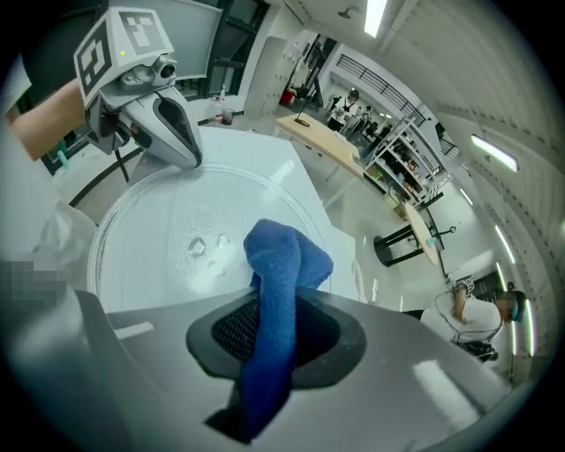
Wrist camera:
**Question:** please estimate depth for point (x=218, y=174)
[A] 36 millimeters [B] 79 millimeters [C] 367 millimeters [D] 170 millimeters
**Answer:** [D]

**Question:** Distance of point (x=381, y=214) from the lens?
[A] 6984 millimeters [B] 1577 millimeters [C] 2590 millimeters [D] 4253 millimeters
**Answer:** [C]

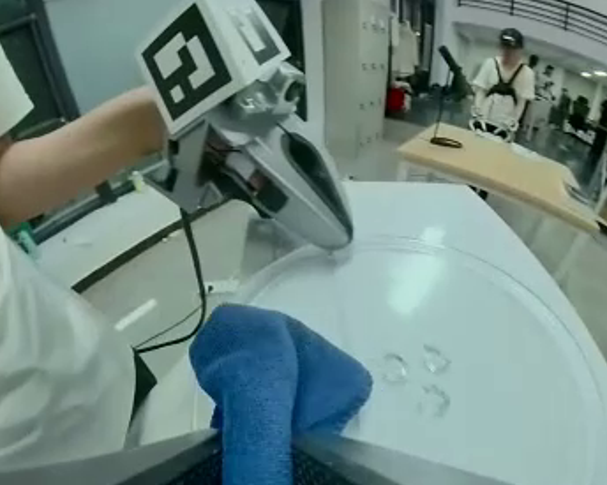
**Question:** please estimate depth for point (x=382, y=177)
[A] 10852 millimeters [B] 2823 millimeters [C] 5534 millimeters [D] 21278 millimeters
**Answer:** [B]

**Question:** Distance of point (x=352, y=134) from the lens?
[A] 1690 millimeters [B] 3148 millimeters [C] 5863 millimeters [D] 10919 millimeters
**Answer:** [B]

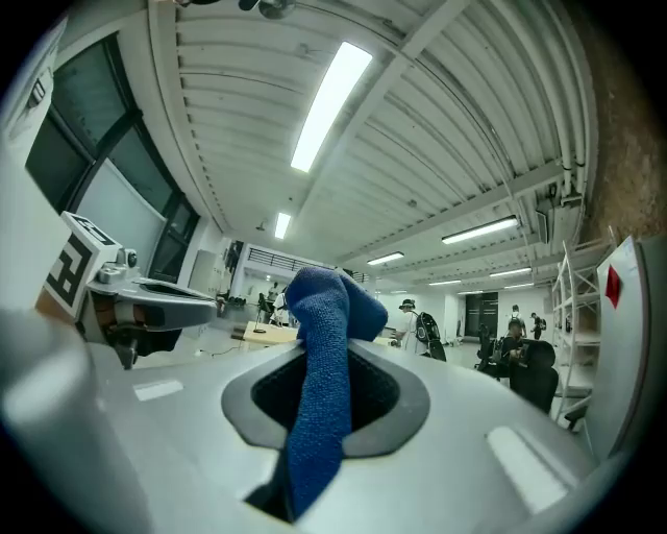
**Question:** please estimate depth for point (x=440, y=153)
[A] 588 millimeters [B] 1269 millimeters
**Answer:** [B]

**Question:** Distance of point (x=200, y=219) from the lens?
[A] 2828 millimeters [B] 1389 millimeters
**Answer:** [A]

